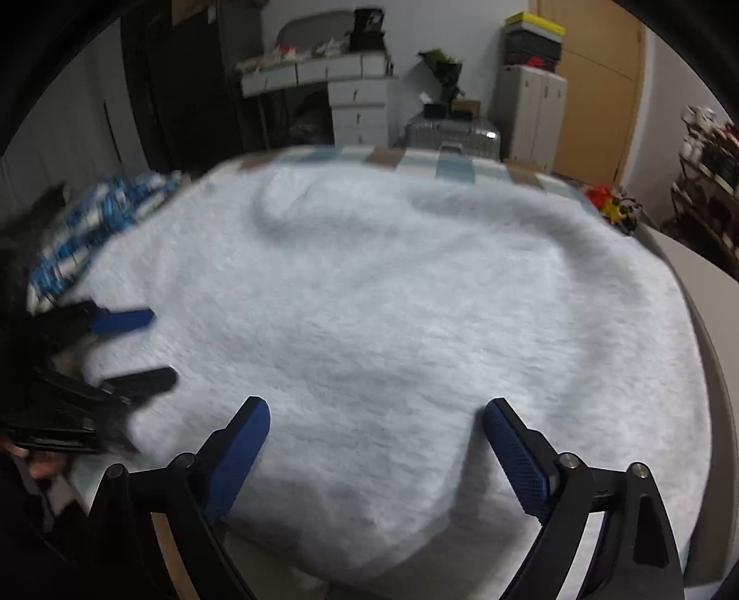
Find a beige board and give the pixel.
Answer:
(693, 259)

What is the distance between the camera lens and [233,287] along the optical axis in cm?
17.8

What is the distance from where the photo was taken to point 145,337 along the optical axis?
161mm

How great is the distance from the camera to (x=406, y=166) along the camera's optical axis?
1.306 ft

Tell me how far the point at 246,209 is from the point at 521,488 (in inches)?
10.38

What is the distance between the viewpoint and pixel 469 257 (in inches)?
6.66

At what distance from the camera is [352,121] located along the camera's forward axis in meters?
1.28

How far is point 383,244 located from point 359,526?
0.16m

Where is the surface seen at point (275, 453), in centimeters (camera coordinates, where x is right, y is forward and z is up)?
(-4.6, 11.2, -6.1)

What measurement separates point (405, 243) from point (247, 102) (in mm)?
1886

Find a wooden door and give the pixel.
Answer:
[596, 88]

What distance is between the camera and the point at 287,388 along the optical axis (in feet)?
0.45

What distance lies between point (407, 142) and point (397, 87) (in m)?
0.56

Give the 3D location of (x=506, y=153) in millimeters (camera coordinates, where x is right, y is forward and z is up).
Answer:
(684, 1204, 875)

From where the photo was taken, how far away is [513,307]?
147 millimetres

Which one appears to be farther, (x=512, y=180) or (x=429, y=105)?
(x=429, y=105)

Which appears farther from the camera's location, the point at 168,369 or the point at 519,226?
the point at 519,226

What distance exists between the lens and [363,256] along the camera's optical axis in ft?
0.58

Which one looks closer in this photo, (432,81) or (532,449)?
(532,449)
